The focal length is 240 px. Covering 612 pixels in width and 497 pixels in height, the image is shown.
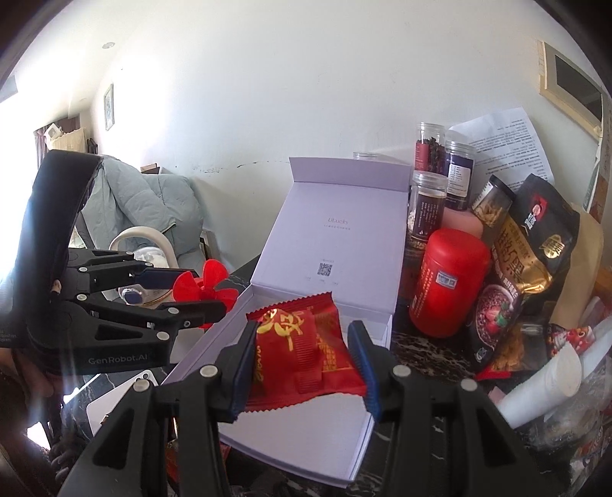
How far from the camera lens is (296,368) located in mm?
93

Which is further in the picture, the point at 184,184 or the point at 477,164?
the point at 184,184

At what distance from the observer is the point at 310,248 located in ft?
1.232

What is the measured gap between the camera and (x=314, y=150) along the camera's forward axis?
0.540 metres

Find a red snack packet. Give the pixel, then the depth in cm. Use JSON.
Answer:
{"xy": [302, 351], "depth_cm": 9.5}

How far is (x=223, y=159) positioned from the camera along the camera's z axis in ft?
2.356

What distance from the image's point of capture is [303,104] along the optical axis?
0.489 metres

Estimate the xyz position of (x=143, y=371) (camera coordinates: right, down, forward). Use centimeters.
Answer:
(-24.2, 16.1, 26.6)

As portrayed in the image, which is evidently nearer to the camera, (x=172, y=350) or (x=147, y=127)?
(x=172, y=350)

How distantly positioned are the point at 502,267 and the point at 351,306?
0.772ft

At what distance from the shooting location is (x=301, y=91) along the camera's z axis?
47.3 centimetres

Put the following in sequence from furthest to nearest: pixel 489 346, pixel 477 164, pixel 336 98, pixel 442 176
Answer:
pixel 336 98 → pixel 477 164 → pixel 442 176 → pixel 489 346

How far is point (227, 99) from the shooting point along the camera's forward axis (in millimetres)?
587

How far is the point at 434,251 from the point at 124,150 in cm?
185.3

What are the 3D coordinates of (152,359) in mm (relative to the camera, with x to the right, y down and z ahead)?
(-77, 49, 95)

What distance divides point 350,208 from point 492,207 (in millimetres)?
260

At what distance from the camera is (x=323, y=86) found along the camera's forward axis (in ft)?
1.437

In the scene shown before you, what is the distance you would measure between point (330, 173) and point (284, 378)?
0.396m
